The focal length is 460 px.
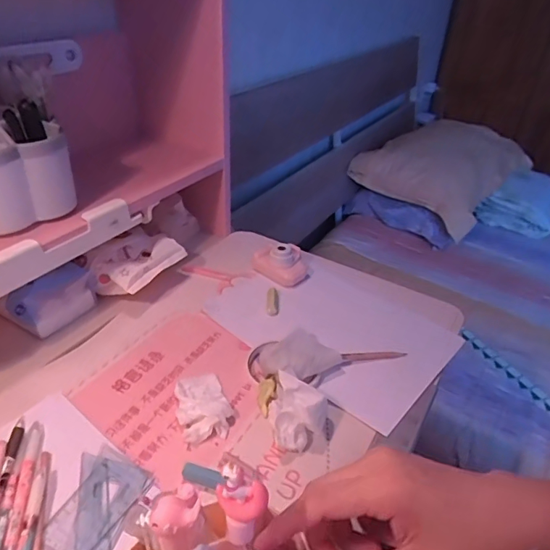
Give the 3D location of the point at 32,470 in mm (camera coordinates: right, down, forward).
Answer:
(-221, 179, 421)

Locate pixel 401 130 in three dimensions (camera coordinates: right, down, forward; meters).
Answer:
(0.485, -0.551, 1.764)

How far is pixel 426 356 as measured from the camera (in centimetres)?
57.9

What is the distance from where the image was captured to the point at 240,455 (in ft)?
1.504

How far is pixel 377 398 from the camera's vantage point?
52.1 cm

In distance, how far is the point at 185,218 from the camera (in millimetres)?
745

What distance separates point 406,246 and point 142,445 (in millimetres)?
1165

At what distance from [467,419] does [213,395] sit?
2.056 feet

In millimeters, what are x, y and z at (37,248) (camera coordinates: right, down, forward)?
(-247, -27, 479)

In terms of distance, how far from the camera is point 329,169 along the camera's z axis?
148.3 cm

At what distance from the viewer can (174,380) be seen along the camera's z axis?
0.528 m

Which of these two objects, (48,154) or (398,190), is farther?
(398,190)

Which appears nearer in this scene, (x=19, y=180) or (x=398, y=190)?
(x=19, y=180)

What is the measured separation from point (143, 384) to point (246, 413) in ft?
0.409

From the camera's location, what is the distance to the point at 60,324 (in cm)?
57.9

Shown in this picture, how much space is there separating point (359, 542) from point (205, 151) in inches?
23.07

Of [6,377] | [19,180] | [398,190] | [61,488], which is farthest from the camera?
[398,190]

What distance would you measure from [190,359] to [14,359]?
0.209 m

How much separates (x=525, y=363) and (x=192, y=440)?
2.927 ft

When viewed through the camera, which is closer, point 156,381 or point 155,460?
point 155,460

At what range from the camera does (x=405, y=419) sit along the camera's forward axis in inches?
19.51

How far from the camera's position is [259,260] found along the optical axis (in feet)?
2.262

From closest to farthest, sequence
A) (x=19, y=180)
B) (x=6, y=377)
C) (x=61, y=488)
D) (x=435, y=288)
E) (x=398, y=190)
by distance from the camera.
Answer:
(x=61, y=488) < (x=19, y=180) < (x=6, y=377) < (x=435, y=288) < (x=398, y=190)
